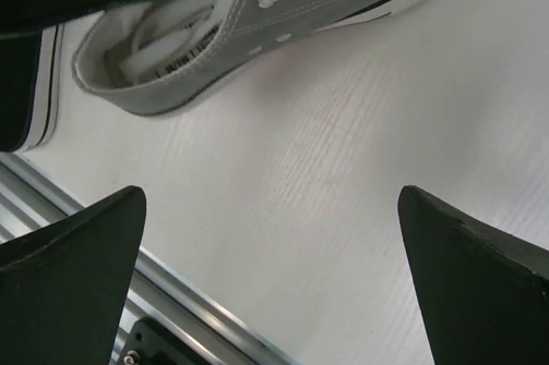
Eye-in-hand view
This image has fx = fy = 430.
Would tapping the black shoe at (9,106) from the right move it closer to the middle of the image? no
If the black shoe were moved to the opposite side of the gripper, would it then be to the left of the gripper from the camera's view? no
